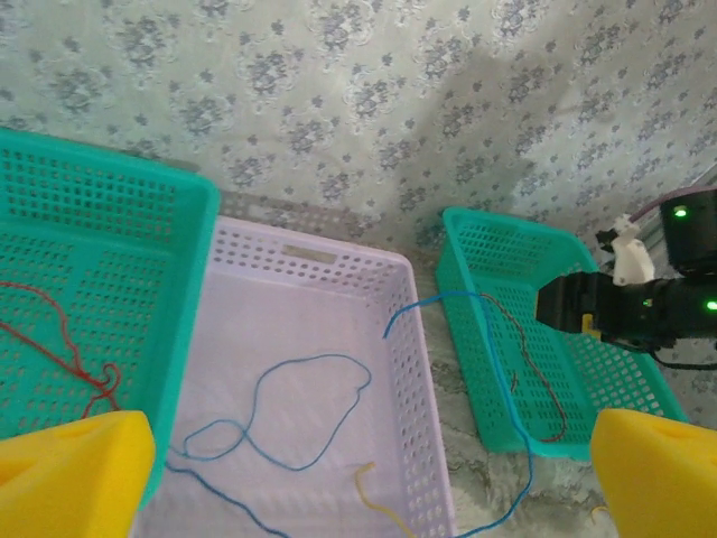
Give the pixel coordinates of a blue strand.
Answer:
(501, 377)

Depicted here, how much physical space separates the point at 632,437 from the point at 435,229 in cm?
61.7

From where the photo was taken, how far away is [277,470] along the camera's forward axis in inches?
16.57

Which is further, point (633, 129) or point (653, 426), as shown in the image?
point (633, 129)

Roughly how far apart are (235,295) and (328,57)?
0.940 ft

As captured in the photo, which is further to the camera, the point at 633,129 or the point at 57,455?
the point at 633,129

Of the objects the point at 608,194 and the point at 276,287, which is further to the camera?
the point at 608,194

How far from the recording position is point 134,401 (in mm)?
411

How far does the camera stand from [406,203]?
63.0cm

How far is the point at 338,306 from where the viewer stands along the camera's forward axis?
1.891 feet

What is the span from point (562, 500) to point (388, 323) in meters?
0.293

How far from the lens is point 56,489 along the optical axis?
68mm

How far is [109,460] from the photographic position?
0.080m

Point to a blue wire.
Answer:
[334, 355]

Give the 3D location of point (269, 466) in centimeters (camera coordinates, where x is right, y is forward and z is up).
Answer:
(-9.1, 42.0, -18.9)

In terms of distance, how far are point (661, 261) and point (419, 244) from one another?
1.521ft

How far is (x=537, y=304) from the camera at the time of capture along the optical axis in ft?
1.636

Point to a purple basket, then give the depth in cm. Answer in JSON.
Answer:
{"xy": [419, 381], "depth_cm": 46.4}

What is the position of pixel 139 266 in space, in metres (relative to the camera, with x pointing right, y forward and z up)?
(-0.260, 0.506, 0.004)

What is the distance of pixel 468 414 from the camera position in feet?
1.784
